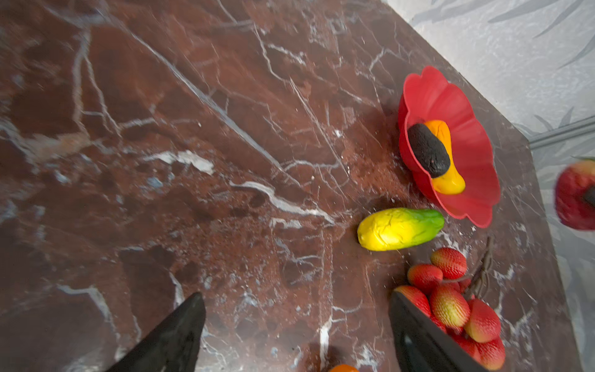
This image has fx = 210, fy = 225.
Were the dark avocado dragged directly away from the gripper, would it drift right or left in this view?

right

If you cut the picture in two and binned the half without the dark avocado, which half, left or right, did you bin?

left

